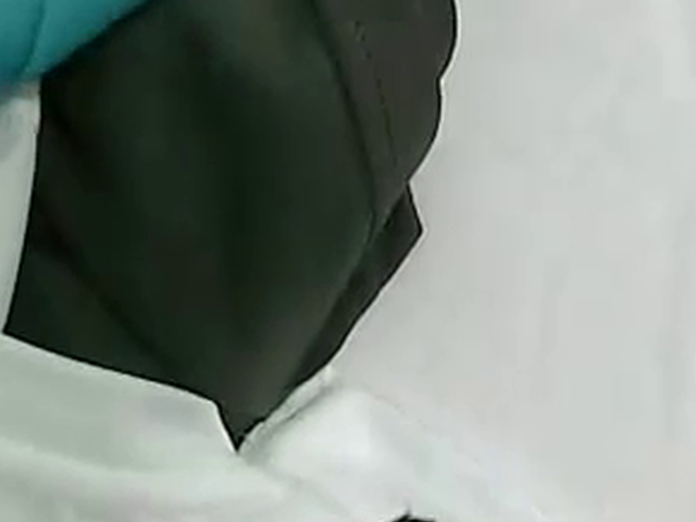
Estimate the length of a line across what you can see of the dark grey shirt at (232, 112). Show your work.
Actual size ≈ 6.7 cm
Opposite edges: (114, 27), (413, 244)
Size in the image = √((413 − 114)² + (244 − 27)²) = 369 px
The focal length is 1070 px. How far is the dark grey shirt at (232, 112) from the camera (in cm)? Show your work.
Distance = focal length × actual size / size in the image = 1070 × 6.7 / 369 = 19.4 cm
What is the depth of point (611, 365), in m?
0.22
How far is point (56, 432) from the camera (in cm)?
19.4
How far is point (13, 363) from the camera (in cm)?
18.6
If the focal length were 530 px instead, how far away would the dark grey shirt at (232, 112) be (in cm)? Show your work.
Distance = focal length × actual size / size in the image = 530 × 6.7 / 369 = 9.6 cm
